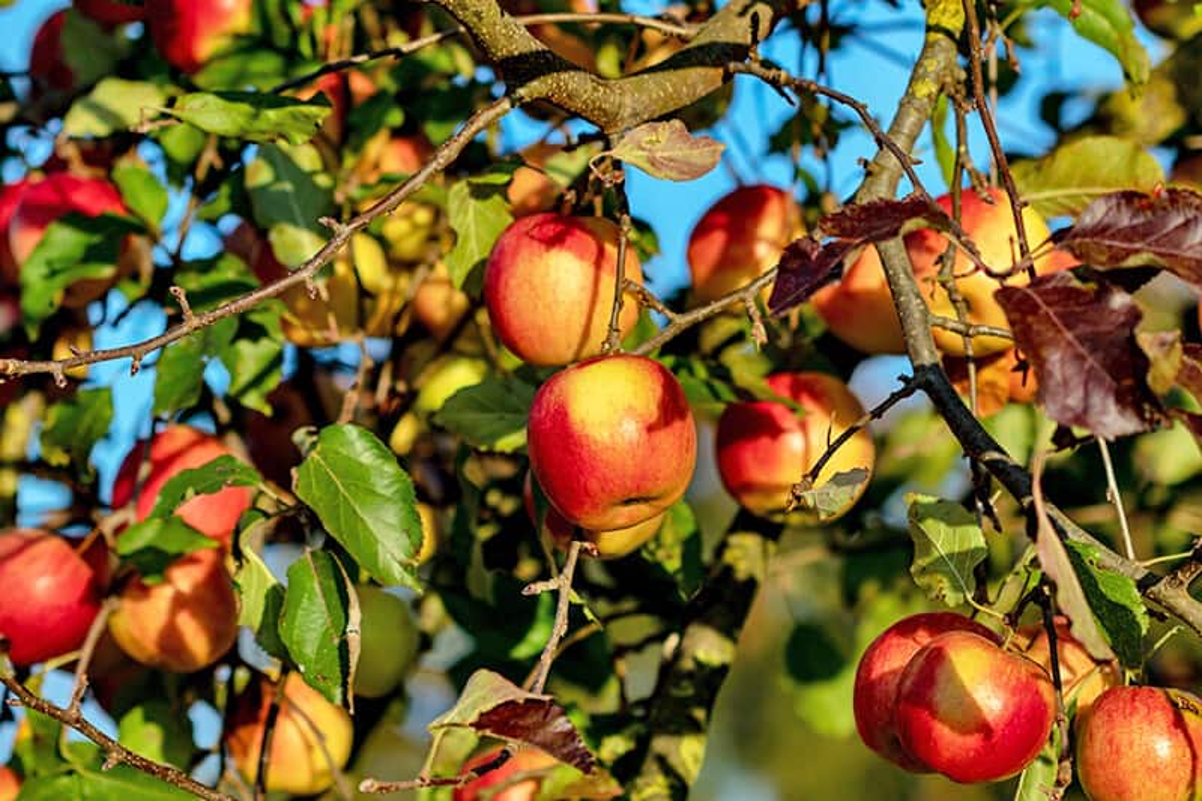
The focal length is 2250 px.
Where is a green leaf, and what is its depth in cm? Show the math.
Location: (251, 114)
Edges: (163, 110), (323, 119)
Apparent size = √((323 - 163)² + (119 - 110)²) = 160 px
Real size ≈ 7.8 cm
Depth = focal length × real size / apparent size = 2250 × 7.8 / 160 = 109.7 cm
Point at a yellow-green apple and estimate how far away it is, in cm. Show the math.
Location: (612, 441)
Edges: (594, 529), (628, 355)
Apparent size = √((628 - 594)² + (529 - 355)²) = 177 px
Real size ≈ 7.5 cm
Depth = focal length × real size / apparent size = 2250 × 7.5 / 177 = 95.3 cm
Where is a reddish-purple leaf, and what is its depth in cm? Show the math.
Location: (1084, 353)
Edges: (1032, 281), (1139, 432)
Apparent size = √((1139 - 1032)² + (432 - 281)²) = 185 px
Real size ≈ 6.5 cm
Depth = focal length × real size / apparent size = 2250 × 6.5 / 185 = 79.1 cm
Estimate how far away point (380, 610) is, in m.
1.24
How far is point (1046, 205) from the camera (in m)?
1.14
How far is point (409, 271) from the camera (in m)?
1.29
